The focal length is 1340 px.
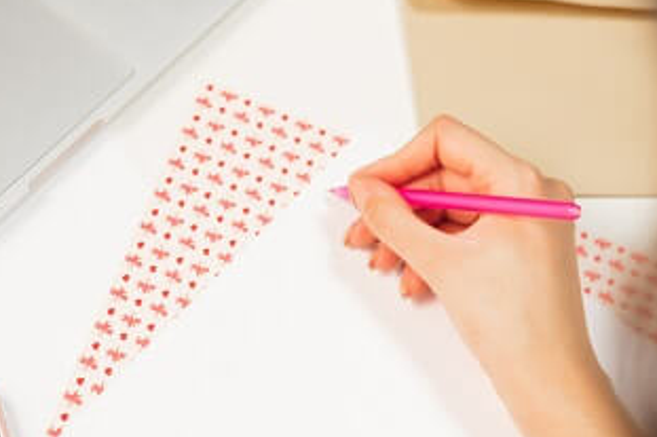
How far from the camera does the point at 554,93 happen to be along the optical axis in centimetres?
71

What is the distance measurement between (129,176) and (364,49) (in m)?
0.14

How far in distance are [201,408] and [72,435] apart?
6cm

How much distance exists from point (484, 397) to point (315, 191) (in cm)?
14

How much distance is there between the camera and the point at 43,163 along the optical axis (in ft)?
2.17

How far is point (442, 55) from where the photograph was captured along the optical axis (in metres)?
0.71

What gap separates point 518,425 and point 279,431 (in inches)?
4.4

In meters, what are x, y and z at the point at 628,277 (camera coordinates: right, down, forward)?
(0.15, 0.03, 0.67)

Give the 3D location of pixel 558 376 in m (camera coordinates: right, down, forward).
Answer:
(0.11, 0.07, 0.62)

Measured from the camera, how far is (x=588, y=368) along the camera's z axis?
2.05ft

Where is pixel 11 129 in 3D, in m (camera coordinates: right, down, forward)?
(-0.16, -0.04, 0.67)

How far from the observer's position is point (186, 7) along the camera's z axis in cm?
70

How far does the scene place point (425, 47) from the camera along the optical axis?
717 mm

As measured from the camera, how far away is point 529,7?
28.6 inches

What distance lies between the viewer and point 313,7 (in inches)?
28.7

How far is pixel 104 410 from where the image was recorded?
2.04ft

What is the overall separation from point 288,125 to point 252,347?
13 cm

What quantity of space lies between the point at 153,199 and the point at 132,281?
48mm
